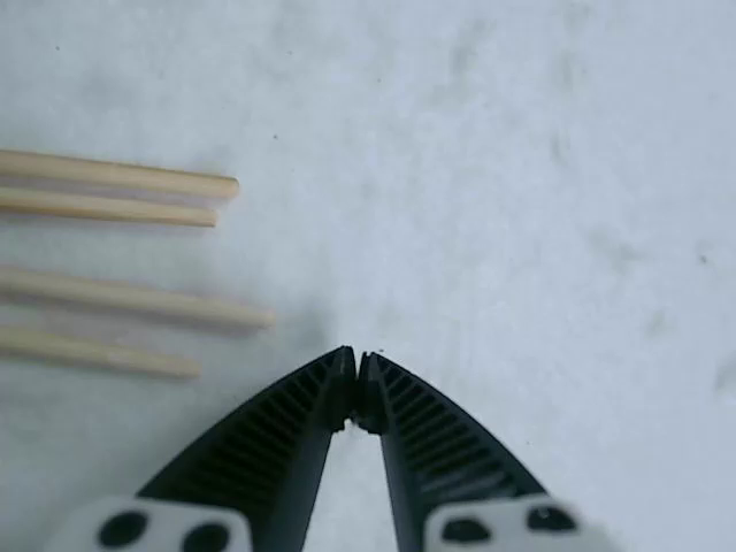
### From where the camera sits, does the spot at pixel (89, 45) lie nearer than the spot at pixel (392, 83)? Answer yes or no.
Yes.

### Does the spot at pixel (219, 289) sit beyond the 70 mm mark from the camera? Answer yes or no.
Yes.

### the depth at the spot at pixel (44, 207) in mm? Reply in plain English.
The spot at pixel (44, 207) sits about 123 mm away.

